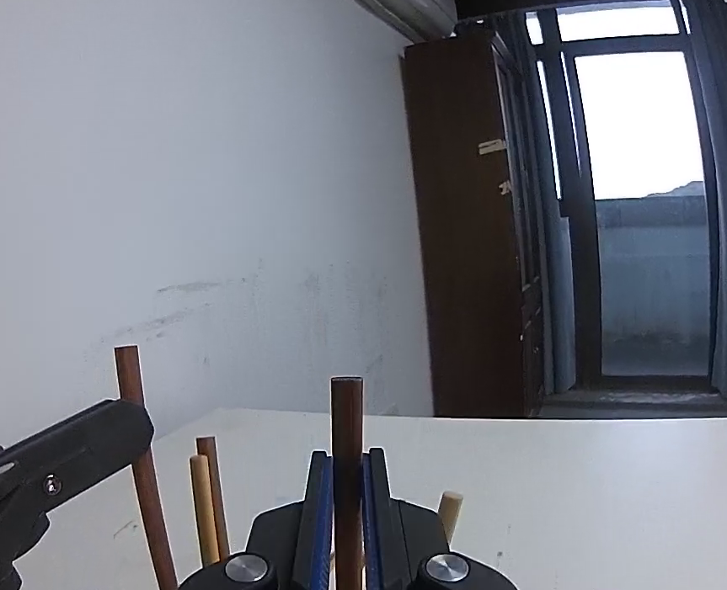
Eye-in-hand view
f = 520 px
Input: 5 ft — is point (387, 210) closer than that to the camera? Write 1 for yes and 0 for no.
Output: 0
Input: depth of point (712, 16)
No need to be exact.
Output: The depth is 7 ft.
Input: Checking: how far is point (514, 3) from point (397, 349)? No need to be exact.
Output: ~8 ft
